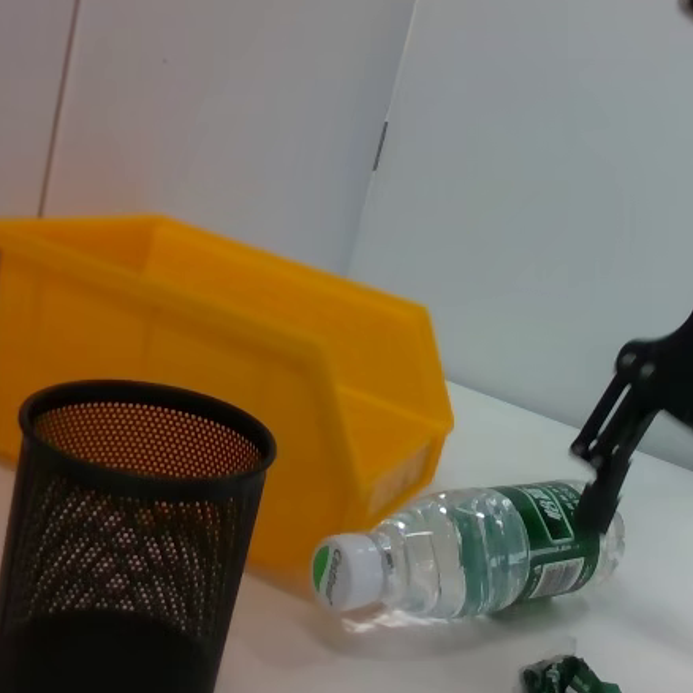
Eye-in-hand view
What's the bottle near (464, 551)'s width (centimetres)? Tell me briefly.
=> The bottle near (464, 551) is roughly 5.7 cm across.
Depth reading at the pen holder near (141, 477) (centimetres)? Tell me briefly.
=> Measured from the camera, the pen holder near (141, 477) is 29.3 cm away.
